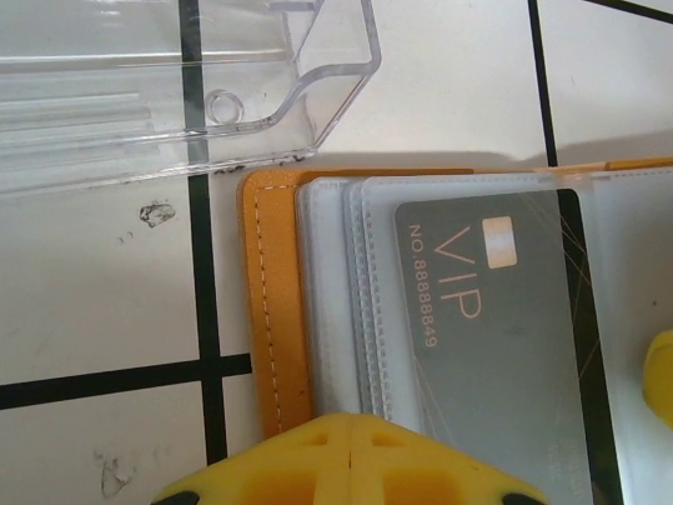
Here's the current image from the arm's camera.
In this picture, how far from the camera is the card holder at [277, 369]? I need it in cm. 9.4 cm.
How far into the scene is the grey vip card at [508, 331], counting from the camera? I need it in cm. 10.7 cm.
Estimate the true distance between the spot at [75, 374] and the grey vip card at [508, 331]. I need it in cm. 8.6 cm.
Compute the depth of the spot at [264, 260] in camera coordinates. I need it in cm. 9.5 cm.
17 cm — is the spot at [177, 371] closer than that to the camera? Yes.
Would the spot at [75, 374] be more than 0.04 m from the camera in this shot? Yes.
